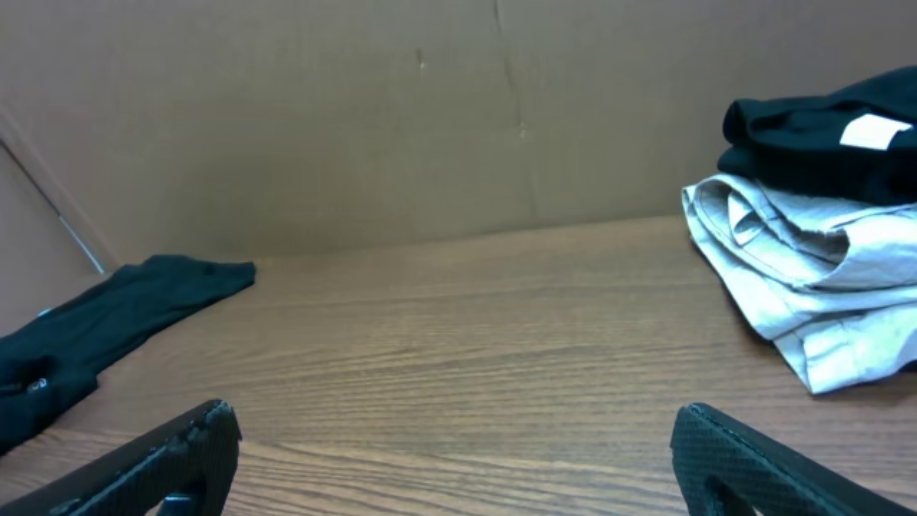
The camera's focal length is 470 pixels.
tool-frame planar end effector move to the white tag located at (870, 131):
Right by 27 centimetres / up by 2 centimetres.
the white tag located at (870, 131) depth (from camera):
30 centimetres.
